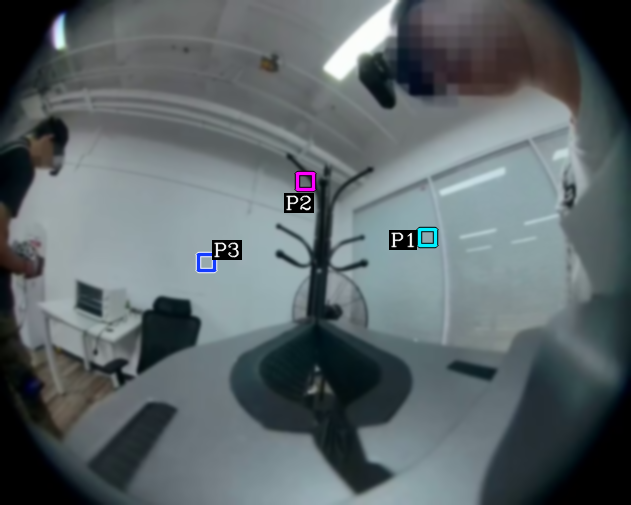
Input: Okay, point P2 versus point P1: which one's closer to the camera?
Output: point P1
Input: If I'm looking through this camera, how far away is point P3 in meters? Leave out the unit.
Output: 1.26
